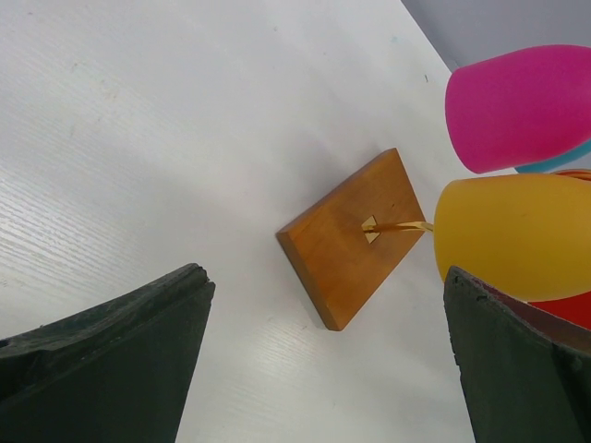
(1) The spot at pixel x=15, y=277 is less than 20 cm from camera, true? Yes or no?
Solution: no
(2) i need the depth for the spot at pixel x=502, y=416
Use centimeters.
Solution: 8.8 cm
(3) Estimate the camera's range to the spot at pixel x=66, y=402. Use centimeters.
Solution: 7.7 cm
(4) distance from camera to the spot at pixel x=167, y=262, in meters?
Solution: 0.327 m
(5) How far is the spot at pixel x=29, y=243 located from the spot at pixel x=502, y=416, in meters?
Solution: 0.289 m
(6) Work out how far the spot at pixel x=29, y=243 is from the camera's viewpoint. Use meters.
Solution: 0.274 m
